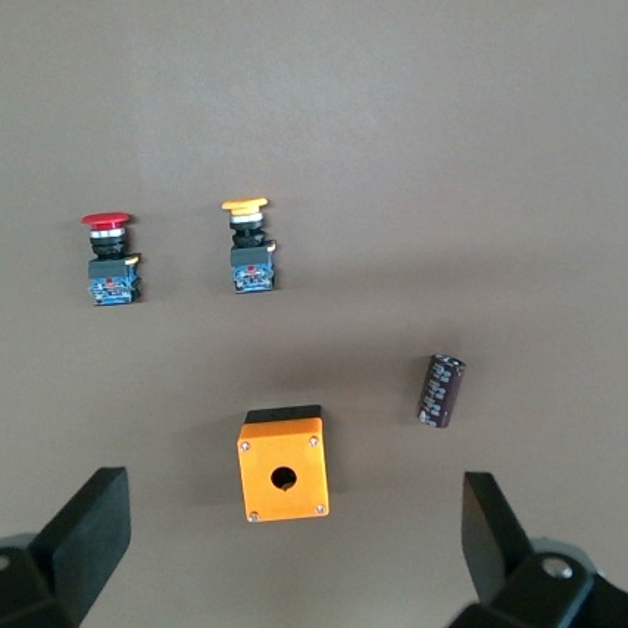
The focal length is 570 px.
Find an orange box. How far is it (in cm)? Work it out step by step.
Position in the image: (281, 444)
Edge pixels: (278, 409), (286, 517)
Size in pixels = √((286 - 278)² + (517 - 409)²) = 108 px
Actual size ≈ 9.5 cm
Depth = focal length × actual size / size in pixels = 570 × 9.5 / 108 = 50.1 cm
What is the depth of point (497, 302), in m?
0.53
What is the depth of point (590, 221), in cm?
51.3
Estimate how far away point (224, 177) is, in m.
0.50
